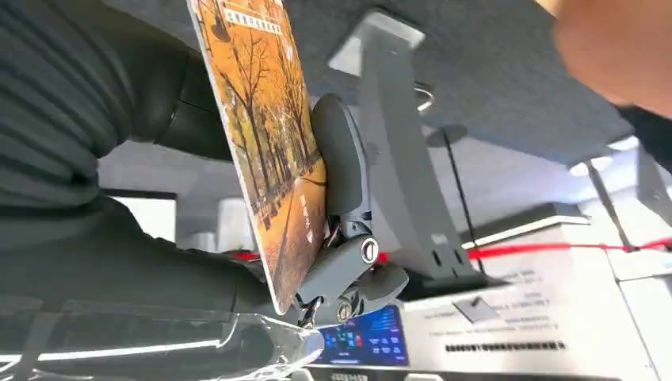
Relative to the camera, the point at (515, 119) sits at a depth of 2.25 metres.
Relative to the camera, the point at (498, 17) sits at a depth of 1.42 metres.
Relative to the camera, the point at (548, 231) sits at a depth of 4.42 metres.
Relative to the camera, the point at (395, 147) sits at a depth of 1.19 metres.
Relative to the camera, the point at (551, 132) sits at a depth of 2.52 metres.
Relative to the camera, the point at (409, 38) sits at a depth of 1.42 metres.
The distance between the lens and the point at (483, 343) is 4.75 metres.
